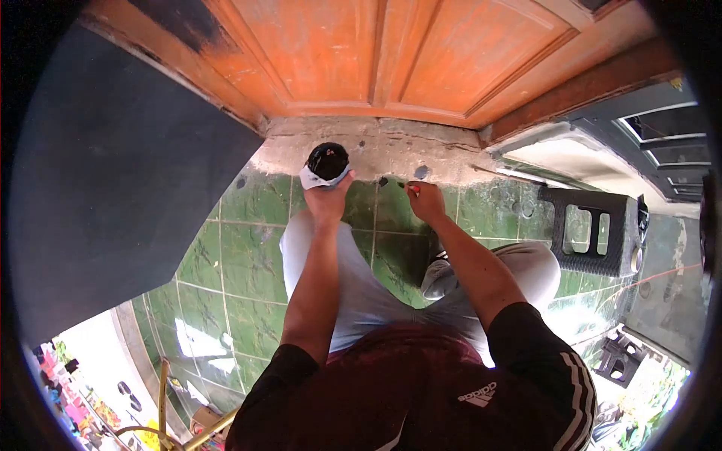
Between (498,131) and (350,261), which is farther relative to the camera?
(498,131)

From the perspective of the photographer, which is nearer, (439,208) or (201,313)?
(439,208)

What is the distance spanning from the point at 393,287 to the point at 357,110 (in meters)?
0.643

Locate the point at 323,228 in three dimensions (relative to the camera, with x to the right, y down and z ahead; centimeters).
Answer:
(-7.9, 0.0, 46.9)

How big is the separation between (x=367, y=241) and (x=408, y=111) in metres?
0.476

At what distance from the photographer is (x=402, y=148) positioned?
75.1 centimetres

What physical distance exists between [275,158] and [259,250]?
13.56 inches

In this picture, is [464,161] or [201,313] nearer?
[464,161]

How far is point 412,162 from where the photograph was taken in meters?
0.762

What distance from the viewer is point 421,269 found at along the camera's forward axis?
810 mm

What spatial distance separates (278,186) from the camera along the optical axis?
78.8 centimetres

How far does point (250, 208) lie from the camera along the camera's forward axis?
795 millimetres

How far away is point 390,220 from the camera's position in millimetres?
803

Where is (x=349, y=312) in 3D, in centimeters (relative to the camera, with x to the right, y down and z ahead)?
(-2.9, 18.0, 47.3)

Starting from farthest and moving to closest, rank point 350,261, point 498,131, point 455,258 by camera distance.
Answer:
point 498,131, point 350,261, point 455,258

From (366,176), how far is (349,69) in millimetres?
387

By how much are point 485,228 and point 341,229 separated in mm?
586

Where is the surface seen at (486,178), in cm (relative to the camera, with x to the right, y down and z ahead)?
(47.9, -19.3, 79.5)

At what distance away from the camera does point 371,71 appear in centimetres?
45.9

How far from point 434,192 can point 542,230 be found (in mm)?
695

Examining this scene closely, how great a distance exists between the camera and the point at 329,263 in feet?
1.512

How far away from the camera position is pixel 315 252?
0.464m

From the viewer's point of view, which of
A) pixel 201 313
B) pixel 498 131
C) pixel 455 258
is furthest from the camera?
pixel 201 313
